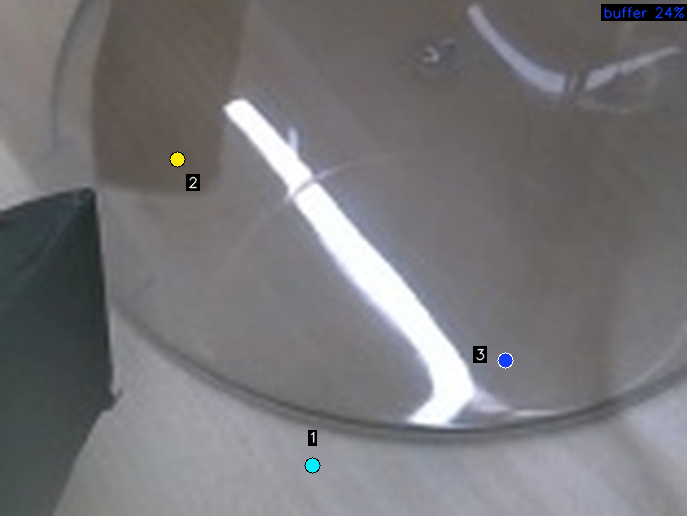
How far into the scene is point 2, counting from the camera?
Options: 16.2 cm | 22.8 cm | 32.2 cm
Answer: 16.2 cm
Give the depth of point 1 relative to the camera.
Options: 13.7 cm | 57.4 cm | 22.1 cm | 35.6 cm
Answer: 13.7 cm
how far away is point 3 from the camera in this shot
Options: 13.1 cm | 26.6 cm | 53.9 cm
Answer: 13.1 cm
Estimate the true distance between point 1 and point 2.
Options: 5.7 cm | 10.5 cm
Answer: 5.7 cm
